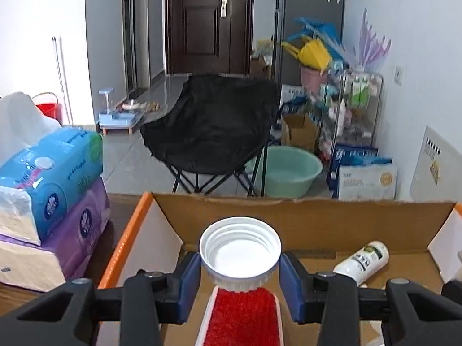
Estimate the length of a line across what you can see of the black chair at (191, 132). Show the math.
True size ≈ 55.4 cm
Endpoints: (140, 129), (269, 138)
Apparent size = √((269 - 140)² + (138 - 129)²) = 129 px
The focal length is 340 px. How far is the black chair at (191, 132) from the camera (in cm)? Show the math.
Depth = focal length × true size / apparent size = 340 × 55.4 / 129 = 146.0 cm
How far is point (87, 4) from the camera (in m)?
2.07
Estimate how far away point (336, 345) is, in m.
0.06
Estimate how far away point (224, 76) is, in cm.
153.1
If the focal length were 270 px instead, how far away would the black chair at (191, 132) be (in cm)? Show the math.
Depth = focal length × true size / apparent size = 270 × 55.4 / 129 = 116.0 cm
